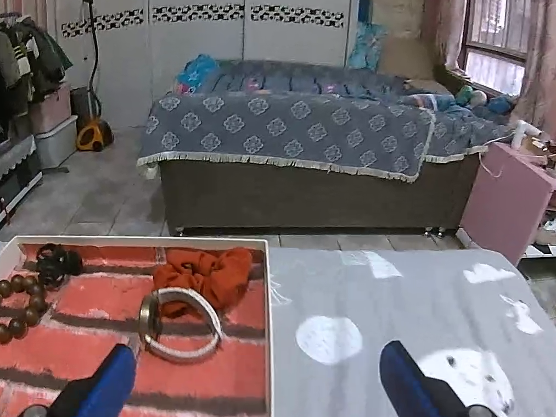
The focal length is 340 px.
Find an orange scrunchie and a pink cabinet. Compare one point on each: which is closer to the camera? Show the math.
Orange scrunchie: at (208, 276), depth ≈ 32.3 cm
Pink cabinet: at (510, 196), depth ≈ 128.2 cm
Comparison: 32.3 < 128.2
Closer to the camera: orange scrunchie
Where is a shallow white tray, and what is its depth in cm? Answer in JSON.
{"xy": [270, 328], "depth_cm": 26.6}
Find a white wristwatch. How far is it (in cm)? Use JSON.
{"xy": [180, 331], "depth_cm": 30.1}
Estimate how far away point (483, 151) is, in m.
1.405
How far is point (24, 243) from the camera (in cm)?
36.5
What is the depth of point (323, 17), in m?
2.661
